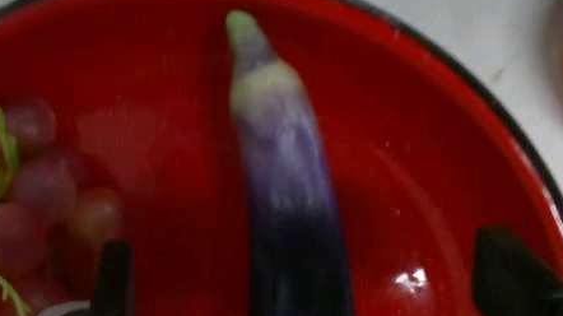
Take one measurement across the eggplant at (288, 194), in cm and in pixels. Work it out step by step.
Real span ≈ 2.5 cm
Edges: (248, 197), (334, 191)
Apparent span = √((334 - 248)² + (197 - 191)²) = 86 px
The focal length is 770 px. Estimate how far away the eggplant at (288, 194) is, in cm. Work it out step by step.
Depth = focal length × real span / apparent span = 770 × 2.5 / 86 = 22.4 cm
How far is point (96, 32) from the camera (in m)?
0.238
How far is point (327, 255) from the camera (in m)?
0.219
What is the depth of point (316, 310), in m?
0.217
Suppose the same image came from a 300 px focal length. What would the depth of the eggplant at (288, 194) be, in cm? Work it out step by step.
Depth = focal length × real span / apparent span = 300 × 2.5 / 86 = 8.7 cm
